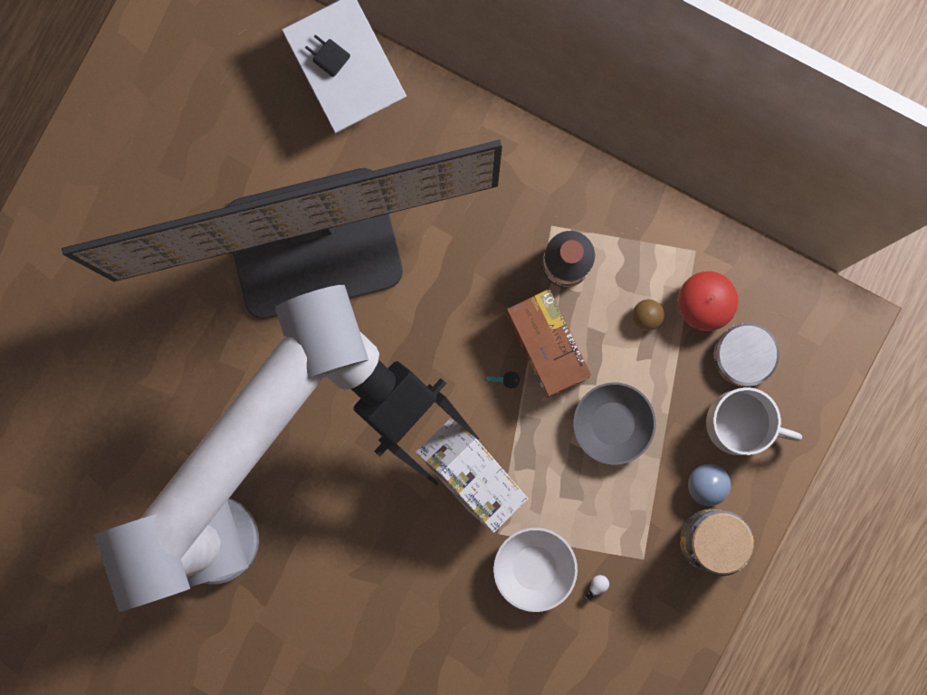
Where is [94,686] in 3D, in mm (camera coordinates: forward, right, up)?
(2619, -498, -458)

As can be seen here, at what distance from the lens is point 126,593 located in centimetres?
228.7

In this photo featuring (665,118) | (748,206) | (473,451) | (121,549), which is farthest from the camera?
(748,206)

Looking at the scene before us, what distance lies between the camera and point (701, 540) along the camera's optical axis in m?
2.50

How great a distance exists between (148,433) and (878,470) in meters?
1.47

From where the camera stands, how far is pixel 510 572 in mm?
2620

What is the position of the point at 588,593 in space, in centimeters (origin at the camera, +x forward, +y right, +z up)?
(261.0, 16.9, -33.0)

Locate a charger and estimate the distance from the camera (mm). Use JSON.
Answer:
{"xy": [329, 56], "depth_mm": 2571}

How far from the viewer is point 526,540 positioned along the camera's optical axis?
8.587ft

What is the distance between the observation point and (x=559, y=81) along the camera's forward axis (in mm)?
3203

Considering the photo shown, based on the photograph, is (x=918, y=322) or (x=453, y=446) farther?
(x=918, y=322)

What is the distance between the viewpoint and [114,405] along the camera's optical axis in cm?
264.3

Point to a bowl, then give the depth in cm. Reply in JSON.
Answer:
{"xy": [535, 569], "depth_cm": 262.3}

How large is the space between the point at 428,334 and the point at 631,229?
1.026 ft

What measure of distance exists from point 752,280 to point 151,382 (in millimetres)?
832

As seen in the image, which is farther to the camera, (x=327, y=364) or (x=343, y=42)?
(x=343, y=42)

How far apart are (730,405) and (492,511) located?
0.37 m

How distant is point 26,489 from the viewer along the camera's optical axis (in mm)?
2636

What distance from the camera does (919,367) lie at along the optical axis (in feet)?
11.58
